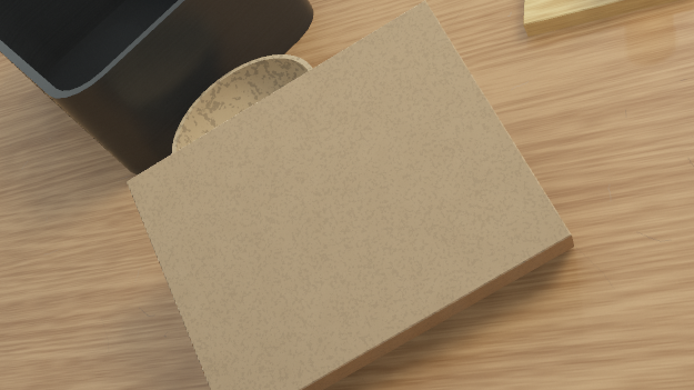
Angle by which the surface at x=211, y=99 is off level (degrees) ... 82
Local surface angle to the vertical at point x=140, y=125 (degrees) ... 0
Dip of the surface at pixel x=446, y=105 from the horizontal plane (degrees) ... 26
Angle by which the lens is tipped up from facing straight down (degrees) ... 47
